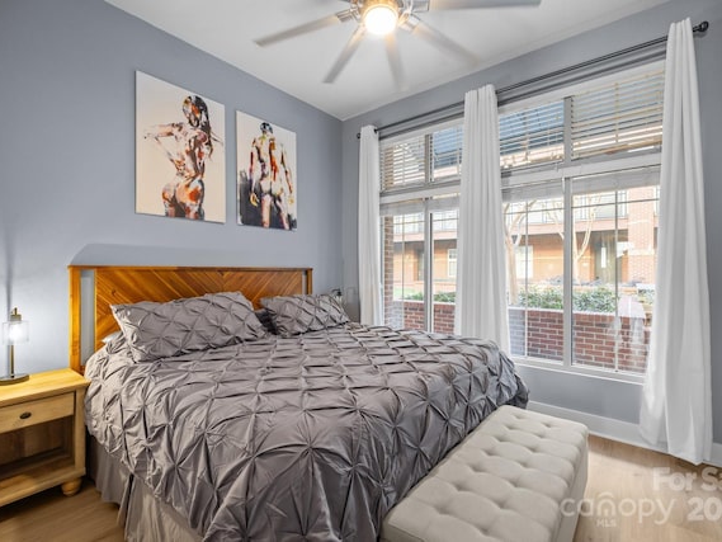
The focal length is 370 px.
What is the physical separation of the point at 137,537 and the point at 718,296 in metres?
3.36

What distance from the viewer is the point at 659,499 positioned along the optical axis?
6.15 feet

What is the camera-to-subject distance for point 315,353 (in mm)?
2183

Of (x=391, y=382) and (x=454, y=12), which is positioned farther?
(x=454, y=12)

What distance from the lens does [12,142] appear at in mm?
2196

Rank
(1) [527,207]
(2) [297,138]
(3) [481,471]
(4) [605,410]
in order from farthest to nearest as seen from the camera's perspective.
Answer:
1. (2) [297,138]
2. (1) [527,207]
3. (4) [605,410]
4. (3) [481,471]

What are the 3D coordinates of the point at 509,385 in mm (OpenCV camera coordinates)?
(924, 708, 2227)

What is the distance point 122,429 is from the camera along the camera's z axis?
1677 millimetres

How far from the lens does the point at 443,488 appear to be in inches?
52.1

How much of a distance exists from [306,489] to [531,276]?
261 centimetres

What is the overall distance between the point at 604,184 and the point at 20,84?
12.5 ft

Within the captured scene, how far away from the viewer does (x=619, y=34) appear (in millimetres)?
2528

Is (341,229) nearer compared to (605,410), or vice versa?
(605,410)

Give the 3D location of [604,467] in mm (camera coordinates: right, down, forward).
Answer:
(1502, 1210, 2183)

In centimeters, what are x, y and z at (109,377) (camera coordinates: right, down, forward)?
(-133, 57, 201)

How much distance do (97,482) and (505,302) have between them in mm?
2919

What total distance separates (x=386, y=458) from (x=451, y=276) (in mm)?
2495

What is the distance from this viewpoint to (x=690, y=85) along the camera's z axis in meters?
2.16

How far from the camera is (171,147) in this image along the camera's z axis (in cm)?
283

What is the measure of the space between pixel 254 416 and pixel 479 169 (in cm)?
266

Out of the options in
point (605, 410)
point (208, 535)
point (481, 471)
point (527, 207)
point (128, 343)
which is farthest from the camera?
point (527, 207)

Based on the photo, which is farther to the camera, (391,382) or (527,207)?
(527,207)

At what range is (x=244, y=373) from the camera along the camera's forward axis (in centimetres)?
177
